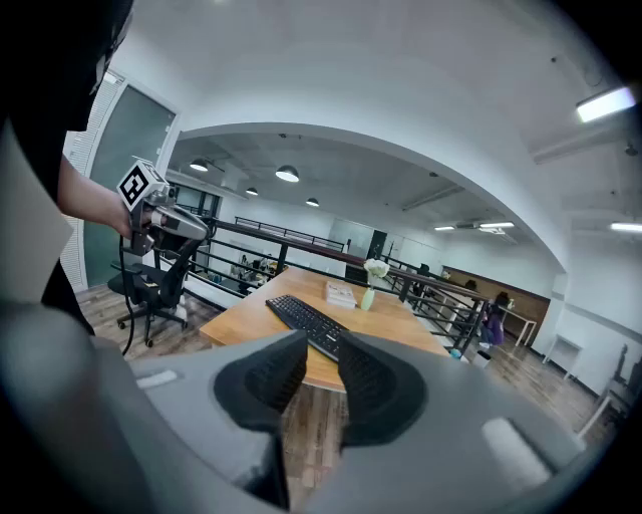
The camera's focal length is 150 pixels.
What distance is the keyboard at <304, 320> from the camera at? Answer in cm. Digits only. 56.0
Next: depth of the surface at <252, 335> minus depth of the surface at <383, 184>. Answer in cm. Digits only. -466.7
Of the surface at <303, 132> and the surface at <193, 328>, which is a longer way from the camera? surface at <303, 132>
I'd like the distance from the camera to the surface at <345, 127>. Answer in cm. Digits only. 124.1
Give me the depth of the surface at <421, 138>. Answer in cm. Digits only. 118.3
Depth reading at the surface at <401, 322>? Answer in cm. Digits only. 80.4
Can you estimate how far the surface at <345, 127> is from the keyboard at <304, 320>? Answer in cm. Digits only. 170.8
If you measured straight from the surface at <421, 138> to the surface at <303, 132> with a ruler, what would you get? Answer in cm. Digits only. 129.0
